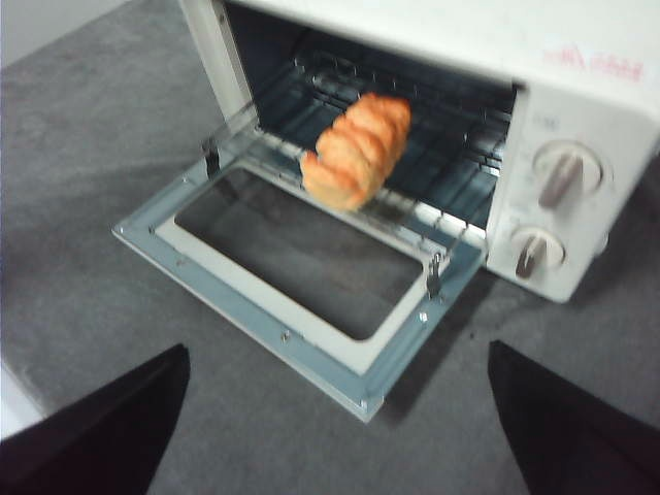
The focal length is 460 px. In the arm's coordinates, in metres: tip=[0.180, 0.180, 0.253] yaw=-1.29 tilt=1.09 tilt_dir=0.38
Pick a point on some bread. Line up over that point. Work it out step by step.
Bread: at (357, 151)
Going straight down, the gripper lands: below the image
Offset right in the image ≈ -0.005 m
Offset up in the image ≈ 0.216 m
Image right, in the arm's axes = (cos(yaw), sin(yaw)) = (cos(-1.29), sin(-1.29)) = (0.277, -0.961)
Image up, in the arm's axes = (-sin(yaw), cos(yaw)) = (0.961, 0.277)
Move = offset right × image right + offset up × image up = -0.005 × (0.277, -0.961) + 0.216 × (0.961, 0.277) = (0.206, 0.065) m
Goal = tip + move = (0.180, 0.180) + (0.206, 0.065) = (0.386, 0.245) m
Distance to move = √(0.206² + 0.065²) = 0.216 m
Lined up to begin with (within 0.02 m)? 0.216 ≥ 0.02, so no
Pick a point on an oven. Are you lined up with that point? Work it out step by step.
Oven: at (578, 104)
Going straight down, the gripper lands: below the image
Offset right in the image ≈ 0.112 m
Offset up in the image ≈ 0.148 m
Image right, in the arm's axes = (cos(yaw), sin(yaw)) = (cos(-1.29), sin(-1.29)) = (0.277, -0.961)
Image up, in the arm's axes = (-sin(yaw), cos(yaw)) = (0.961, 0.277)
Move = offset right × image right + offset up × image up = 0.112 × (0.277, -0.961) + 0.148 × (0.961, 0.277) = (0.173, -0.067) m
Goal = tip + move = (0.180, 0.180) + (0.173, -0.067) = (0.353, 0.113) m
Distance to move = √(0.173² + (-0.067)²) = 0.186 m
Lined up (within 0.02 m)? 0.186 ≥ 0.02, so no
